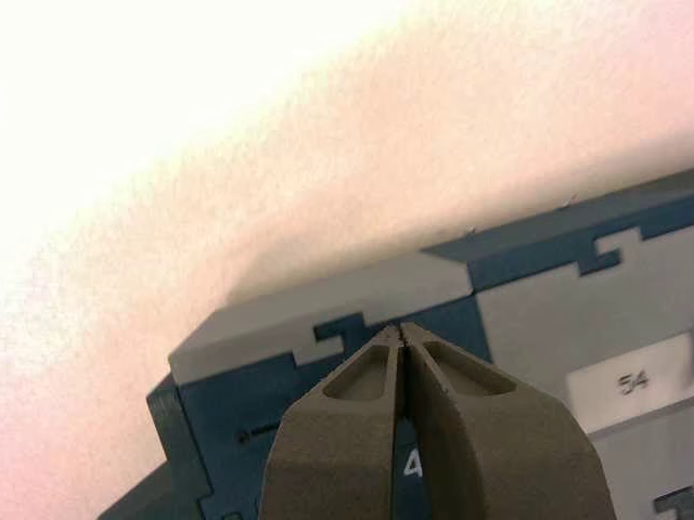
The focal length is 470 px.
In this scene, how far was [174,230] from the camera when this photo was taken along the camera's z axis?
229mm

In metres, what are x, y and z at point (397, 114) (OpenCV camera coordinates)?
(0.025, -0.073, 0.233)

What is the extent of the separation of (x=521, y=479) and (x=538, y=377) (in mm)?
98

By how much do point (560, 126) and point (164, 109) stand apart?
0.647 ft

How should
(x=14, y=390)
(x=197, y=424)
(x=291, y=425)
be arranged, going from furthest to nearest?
(x=14, y=390), (x=197, y=424), (x=291, y=425)

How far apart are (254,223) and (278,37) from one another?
90 millimetres

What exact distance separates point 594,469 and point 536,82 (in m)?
0.217

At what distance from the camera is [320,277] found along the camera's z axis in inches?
9.29

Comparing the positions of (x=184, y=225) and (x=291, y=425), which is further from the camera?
(x=184, y=225)

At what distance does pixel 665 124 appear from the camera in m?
0.244

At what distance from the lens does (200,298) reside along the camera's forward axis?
232 mm

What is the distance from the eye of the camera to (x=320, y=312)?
0.149 m

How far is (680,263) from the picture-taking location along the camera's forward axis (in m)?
0.158

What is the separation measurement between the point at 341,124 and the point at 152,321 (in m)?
0.133

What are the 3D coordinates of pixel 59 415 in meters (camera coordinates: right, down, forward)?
(-0.139, 0.075, 0.231)

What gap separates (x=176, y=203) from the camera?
0.748 ft

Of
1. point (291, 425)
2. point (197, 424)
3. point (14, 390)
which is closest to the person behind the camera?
point (291, 425)

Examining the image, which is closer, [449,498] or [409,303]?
[449,498]

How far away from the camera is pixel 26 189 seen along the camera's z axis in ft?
0.730

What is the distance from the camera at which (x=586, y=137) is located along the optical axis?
24.1cm

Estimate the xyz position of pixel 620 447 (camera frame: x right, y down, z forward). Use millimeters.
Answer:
(98, 67, 162)

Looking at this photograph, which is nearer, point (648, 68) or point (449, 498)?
point (449, 498)

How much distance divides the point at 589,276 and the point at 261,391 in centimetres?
11.5
